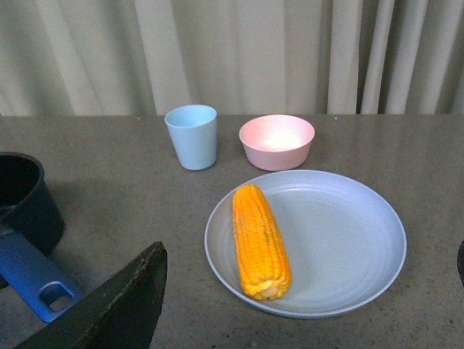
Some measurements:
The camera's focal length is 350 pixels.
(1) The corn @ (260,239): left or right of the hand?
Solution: left
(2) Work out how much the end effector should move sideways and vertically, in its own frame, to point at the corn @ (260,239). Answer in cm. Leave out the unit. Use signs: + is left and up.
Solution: 3, -17
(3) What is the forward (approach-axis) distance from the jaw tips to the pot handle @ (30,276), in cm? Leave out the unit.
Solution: 12
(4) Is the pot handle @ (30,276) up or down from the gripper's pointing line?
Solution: down
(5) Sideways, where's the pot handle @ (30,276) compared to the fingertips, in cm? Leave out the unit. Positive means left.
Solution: 20
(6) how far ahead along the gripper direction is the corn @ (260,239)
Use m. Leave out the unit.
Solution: 0.20
